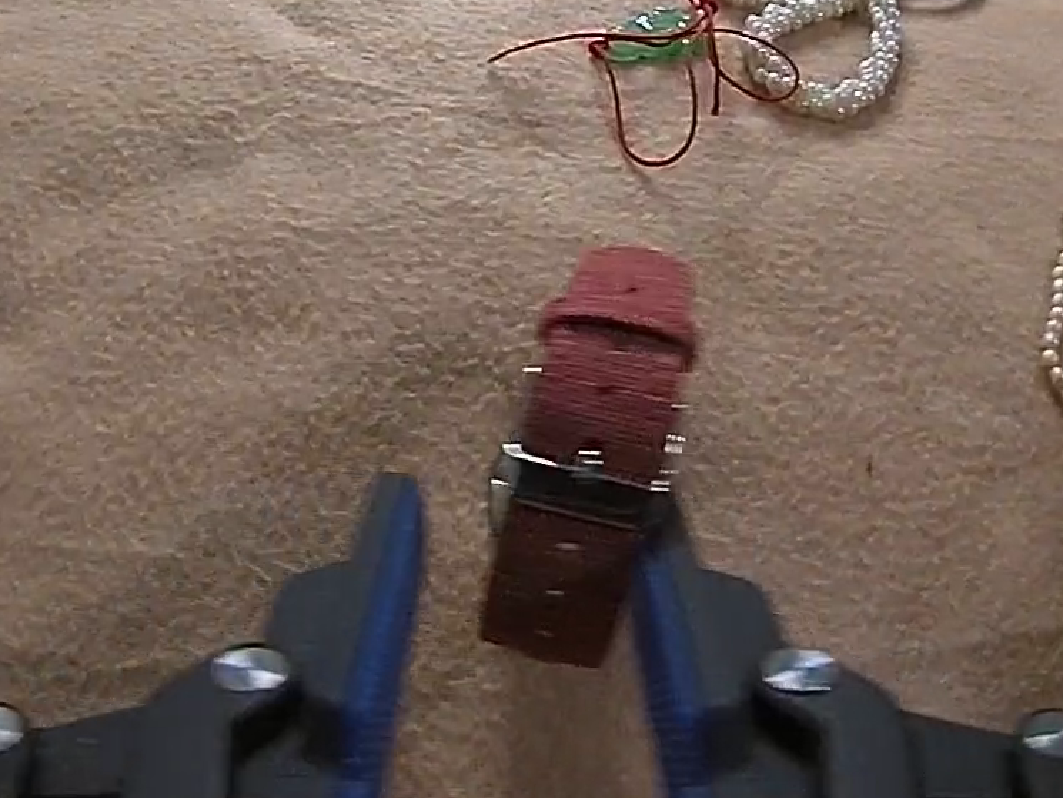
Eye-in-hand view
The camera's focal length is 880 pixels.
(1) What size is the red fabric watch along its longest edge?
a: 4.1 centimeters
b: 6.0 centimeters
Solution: b
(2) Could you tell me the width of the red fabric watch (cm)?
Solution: 2.0 centimeters
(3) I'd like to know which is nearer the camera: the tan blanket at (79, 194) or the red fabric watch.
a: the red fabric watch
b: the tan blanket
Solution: a
